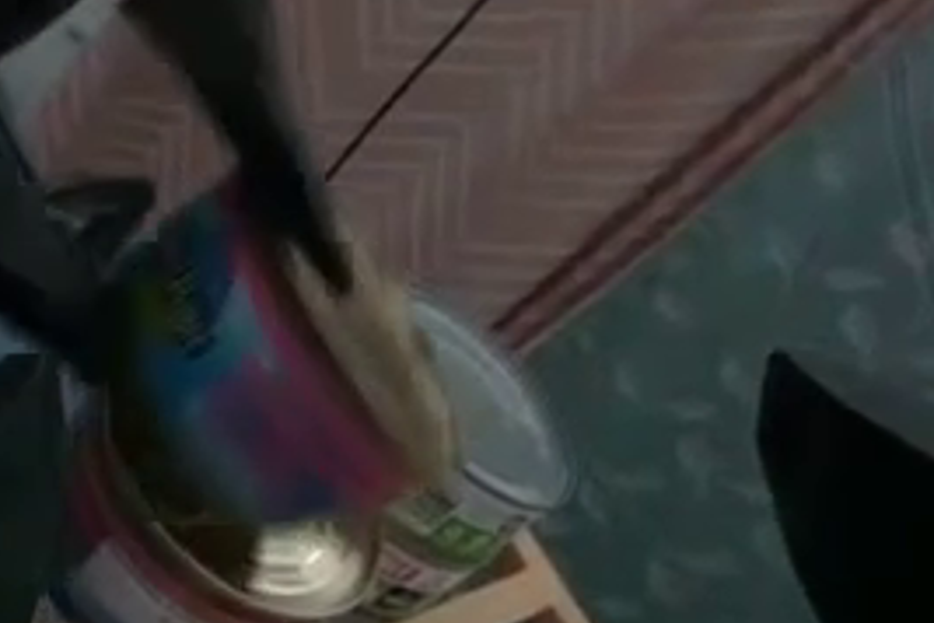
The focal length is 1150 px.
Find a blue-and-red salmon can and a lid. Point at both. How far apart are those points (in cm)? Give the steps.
Blue-and-red salmon can: pixel (278, 442), depth ≈ 23.5 cm
Lid: pixel (501, 428), depth ≈ 34.6 cm
Difference across the image ≈ 6.7 cm
Depth difference = 34.6 - 23.5 = 11.1 cm
Total distance = sqrt(difference across the image^2 + depth difference^2) = sqrt(6.7^2 + 11.1^2) = 13.0 cm
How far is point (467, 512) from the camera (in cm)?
31.6
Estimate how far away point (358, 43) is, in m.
1.778
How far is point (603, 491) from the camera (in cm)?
185.2
